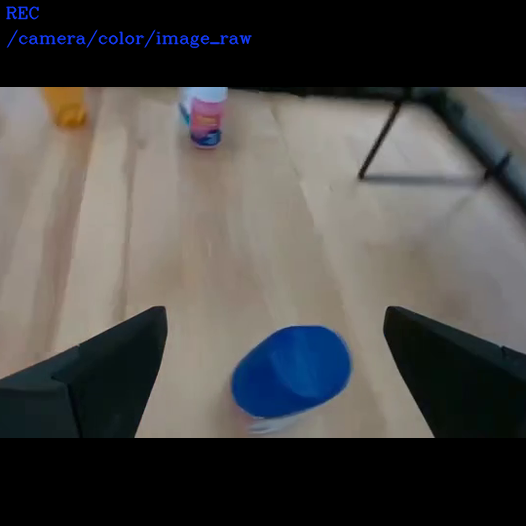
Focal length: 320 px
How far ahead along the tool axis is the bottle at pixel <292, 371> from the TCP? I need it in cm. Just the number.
2.6
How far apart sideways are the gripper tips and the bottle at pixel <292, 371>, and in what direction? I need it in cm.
1.2 to the right
